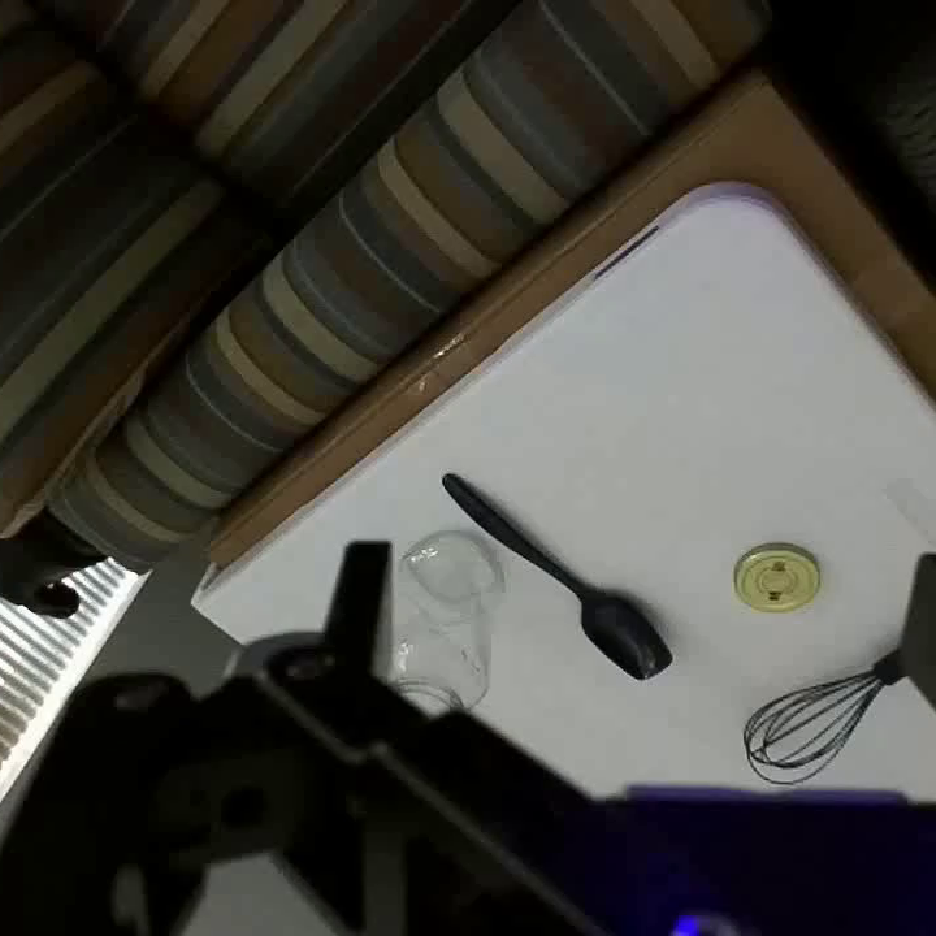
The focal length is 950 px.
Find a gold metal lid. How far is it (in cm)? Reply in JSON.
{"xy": [778, 573], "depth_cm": 76.8}
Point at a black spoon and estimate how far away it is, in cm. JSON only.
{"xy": [616, 625], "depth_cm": 80.2}
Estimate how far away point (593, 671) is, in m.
0.87
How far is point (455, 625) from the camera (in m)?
0.74
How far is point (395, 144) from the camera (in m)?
0.73
